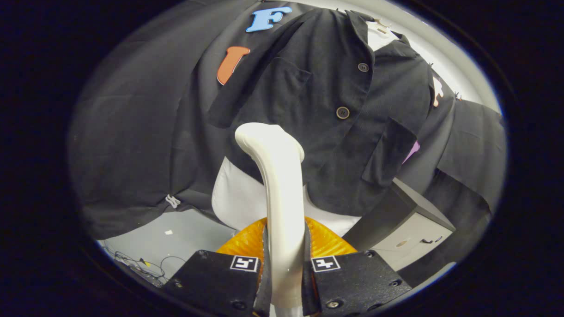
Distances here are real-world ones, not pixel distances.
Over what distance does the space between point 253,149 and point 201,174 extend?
0.95 m

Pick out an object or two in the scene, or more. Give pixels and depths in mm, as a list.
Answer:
- dark buttoned shirt (331,92): 217 mm
- white steamer (278,184): 120 mm

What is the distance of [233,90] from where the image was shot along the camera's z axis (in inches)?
9.70

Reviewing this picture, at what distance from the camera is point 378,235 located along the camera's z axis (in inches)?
9.73

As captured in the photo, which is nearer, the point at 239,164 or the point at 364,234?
the point at 239,164

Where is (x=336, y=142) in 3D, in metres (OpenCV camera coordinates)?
(0.084, -0.029, 0.225)

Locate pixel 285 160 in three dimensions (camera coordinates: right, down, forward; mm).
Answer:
(3, 2, 129)

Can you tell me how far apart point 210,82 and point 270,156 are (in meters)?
0.81

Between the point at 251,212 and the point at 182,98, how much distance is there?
2.735 feet

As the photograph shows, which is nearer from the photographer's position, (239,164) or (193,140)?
(239,164)

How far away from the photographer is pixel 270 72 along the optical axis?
0.714ft

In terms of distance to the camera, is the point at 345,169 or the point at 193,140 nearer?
the point at 345,169

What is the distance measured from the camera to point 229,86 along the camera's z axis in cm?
24.6

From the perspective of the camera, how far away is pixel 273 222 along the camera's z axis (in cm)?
10.9

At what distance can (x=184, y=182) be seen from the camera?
94.3cm

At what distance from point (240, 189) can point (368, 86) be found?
0.32 meters

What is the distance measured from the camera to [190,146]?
2.697 feet

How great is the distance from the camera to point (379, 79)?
20.4cm
